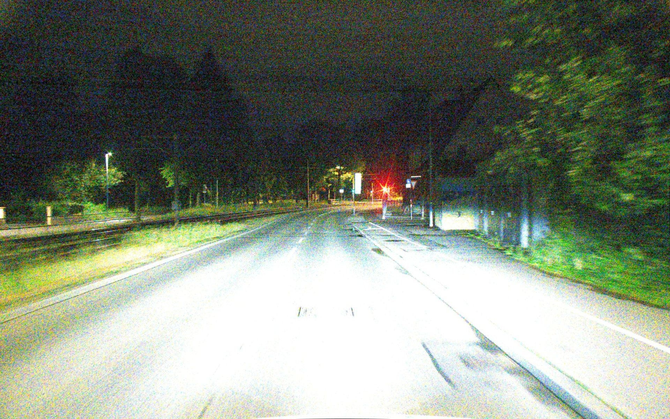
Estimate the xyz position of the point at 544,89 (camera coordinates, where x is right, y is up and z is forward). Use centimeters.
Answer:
(425, 230, 1172)

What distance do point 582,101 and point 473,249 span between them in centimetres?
617

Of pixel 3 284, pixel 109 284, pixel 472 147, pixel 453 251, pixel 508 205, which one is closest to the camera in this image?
pixel 3 284

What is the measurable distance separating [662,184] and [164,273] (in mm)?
9344

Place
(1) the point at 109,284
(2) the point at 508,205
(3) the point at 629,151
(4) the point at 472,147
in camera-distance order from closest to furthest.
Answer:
(3) the point at 629,151
(1) the point at 109,284
(2) the point at 508,205
(4) the point at 472,147

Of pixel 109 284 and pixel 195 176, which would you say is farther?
pixel 195 176

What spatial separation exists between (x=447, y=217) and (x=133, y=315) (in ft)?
77.5

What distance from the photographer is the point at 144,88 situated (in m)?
42.6

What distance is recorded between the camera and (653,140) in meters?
11.1

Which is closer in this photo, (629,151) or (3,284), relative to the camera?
(3,284)

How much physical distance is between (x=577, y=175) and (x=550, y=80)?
90.2 inches

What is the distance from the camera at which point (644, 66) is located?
11225 millimetres

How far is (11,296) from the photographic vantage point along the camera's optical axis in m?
7.83

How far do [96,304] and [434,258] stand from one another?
331 inches

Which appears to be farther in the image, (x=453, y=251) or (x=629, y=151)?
(x=453, y=251)

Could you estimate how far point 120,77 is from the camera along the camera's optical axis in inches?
1741

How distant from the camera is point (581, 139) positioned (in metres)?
11.6

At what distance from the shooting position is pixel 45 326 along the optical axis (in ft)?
22.3

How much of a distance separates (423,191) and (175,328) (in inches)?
2043

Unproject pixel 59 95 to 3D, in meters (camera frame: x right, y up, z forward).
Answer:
(-30.30, 11.40, 60.87)

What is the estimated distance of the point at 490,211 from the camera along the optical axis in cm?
2493

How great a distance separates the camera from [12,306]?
25.0 feet

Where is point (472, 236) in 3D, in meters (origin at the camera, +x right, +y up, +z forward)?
(5.16, -1.14, 22.06)
